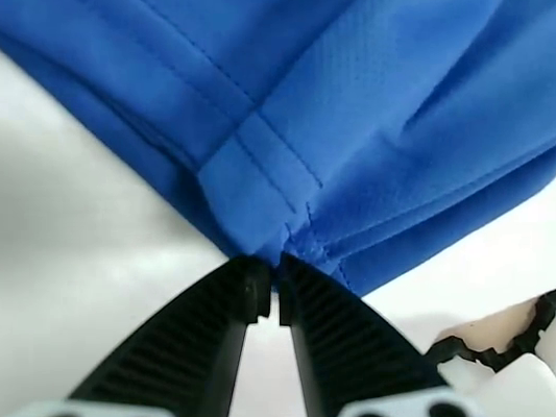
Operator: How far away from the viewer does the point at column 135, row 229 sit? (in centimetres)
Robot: 13.2 centimetres.
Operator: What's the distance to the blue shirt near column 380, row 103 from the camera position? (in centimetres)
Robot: 11.0 centimetres.
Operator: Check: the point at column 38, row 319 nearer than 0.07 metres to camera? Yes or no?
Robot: No.
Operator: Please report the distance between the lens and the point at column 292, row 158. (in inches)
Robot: 4.4 inches.
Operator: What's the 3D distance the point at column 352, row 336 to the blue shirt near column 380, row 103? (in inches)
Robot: 2.1 inches.
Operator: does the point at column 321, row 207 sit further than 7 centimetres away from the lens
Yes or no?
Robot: Yes.
